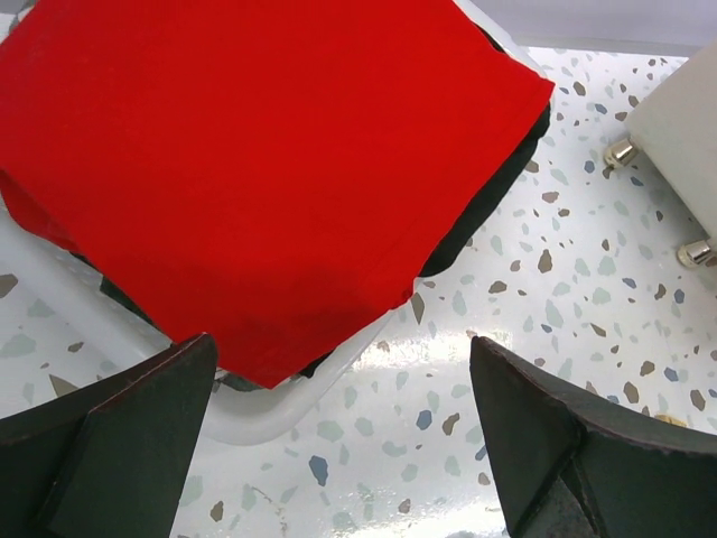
Q: What's the distance from my viewpoint to point 661,380?
A: 39.9 centimeters
Q: Measure how far point 35,166 and point 467,224 are from each other.
A: 21.3 centimeters
Q: Compute the norm of the vector from point 660,414 to point 459,360.
A: 19.6 centimeters
Q: Please tell me the depth of point 610,293 as seen from the camera.
A: 41.5 centimeters
Q: What's the distance from my viewpoint to point 467,224?
A: 25.5 centimeters
Q: What distance is point 514,346 from the camera at?
A: 37.8 centimeters
Q: Please report the distance between the lens and point 660,414.
A: 38.8 centimeters
Q: Can you measure point 610,293 to point 514,346?
A: 11.9 centimeters
